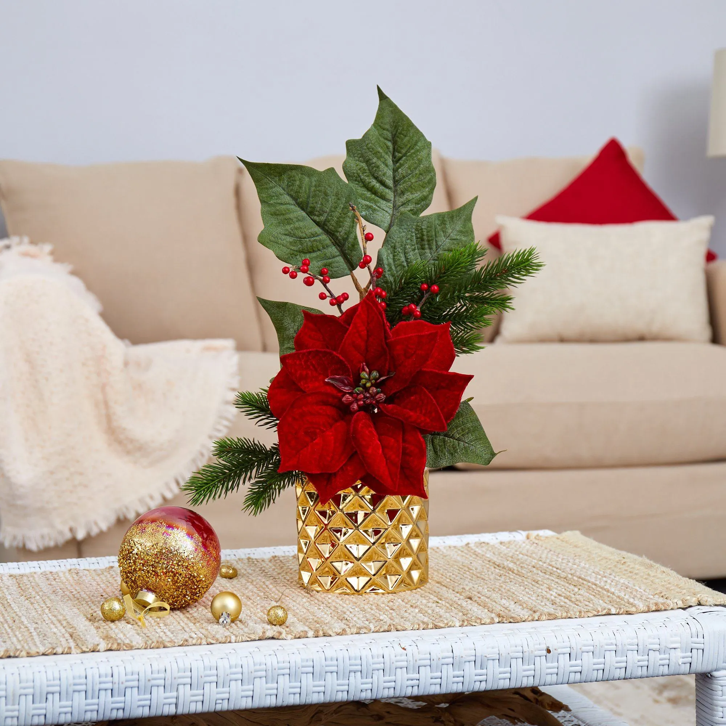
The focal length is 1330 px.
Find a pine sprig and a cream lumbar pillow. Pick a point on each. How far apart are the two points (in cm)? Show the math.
Pine sprig: at (461, 290), depth ≈ 118.3 cm
Cream lumbar pillow: at (611, 281), depth ≈ 220.8 cm
Difference across the image ≈ 33.4 cm
Depth difference = 220.8 - 118.3 = 102.5 cm
Straight-line distance = sqrt(difference across the image^2 + depth difference^2) = sqrt(33.4^2 + 102.5^2) = 107.8 cm
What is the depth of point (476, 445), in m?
1.169
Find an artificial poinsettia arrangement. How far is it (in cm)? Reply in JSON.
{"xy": [373, 341], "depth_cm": 113.1}
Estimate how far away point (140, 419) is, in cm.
178.3
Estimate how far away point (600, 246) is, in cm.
223.3
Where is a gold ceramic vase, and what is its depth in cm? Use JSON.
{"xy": [361, 541], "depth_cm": 116.2}
